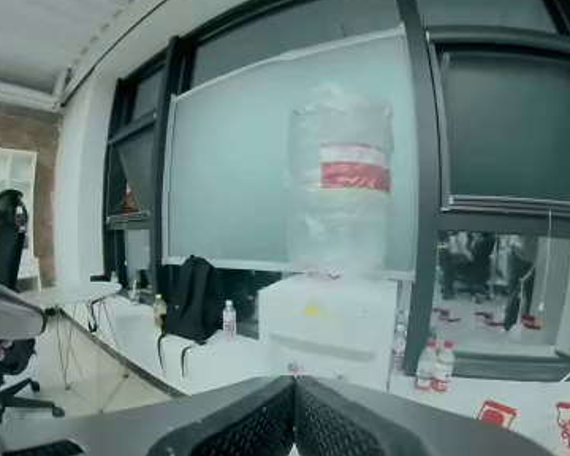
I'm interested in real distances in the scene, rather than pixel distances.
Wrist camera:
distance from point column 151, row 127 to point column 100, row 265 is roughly 137 cm
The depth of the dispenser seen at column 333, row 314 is 45 cm.
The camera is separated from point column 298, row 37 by 127 cm.
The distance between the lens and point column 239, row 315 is 142 cm.
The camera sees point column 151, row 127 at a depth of 179 cm.
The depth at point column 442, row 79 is 85 cm.
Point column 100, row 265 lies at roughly 200 cm from the camera.
